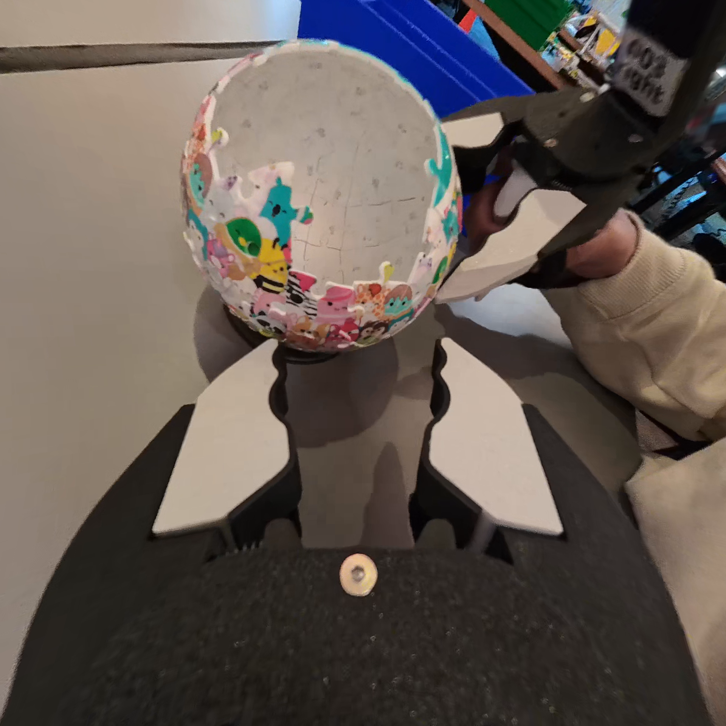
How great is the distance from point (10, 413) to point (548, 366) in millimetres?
376

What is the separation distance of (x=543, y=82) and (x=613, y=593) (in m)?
1.747

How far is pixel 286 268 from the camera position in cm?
10.0

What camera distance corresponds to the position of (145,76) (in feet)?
0.825

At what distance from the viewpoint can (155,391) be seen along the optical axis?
0.151 m

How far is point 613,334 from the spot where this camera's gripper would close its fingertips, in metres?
0.269

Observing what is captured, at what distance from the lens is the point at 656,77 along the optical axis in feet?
0.482

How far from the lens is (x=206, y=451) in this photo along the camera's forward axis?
0.075 meters

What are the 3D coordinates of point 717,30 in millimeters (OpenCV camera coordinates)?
(143, -134, 123)

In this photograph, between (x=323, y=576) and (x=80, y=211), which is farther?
(x=80, y=211)

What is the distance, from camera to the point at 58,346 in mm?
142

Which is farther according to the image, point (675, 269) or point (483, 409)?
point (675, 269)

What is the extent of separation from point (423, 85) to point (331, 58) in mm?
222

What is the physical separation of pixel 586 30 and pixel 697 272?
2.794 metres

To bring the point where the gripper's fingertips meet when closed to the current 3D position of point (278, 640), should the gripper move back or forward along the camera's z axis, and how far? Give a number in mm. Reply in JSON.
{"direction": "back", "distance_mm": 101}

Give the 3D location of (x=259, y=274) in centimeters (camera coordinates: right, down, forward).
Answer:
(-3.5, -3.0, 10.3)

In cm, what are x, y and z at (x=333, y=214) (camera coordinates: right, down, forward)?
(-1.0, -4.9, 10.0)

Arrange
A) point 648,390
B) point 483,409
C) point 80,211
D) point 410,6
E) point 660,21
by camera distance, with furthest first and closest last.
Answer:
point 410,6, point 648,390, point 80,211, point 660,21, point 483,409

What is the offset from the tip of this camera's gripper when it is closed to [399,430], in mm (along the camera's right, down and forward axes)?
(25, 54, 57)

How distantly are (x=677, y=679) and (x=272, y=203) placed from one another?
129mm

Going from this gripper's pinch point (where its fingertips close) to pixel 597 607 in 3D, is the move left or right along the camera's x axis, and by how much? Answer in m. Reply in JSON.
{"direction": "right", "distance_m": 0.039}

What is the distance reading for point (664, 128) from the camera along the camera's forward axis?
0.532 ft

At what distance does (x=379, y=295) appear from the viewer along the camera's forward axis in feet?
0.365

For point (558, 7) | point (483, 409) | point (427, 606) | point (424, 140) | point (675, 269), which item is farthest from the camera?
point (558, 7)

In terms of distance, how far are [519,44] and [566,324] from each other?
55.71 inches

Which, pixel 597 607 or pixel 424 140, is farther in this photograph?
pixel 424 140

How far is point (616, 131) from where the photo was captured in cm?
16.8
